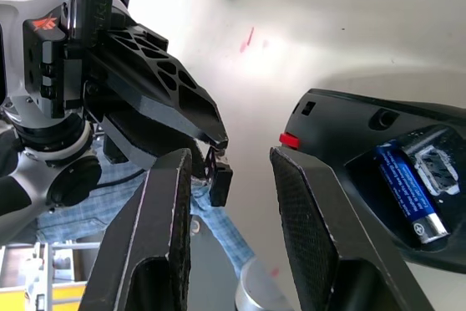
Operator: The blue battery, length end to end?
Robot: 3.6 centimetres
